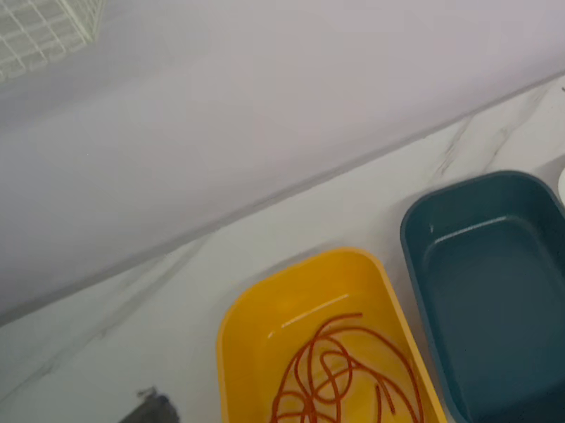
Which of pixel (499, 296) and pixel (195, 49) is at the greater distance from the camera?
Pixel (195, 49).
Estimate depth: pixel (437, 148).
61.5 centimeters.
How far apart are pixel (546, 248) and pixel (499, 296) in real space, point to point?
7.4 centimeters.
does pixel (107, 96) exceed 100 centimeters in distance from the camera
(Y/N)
N.
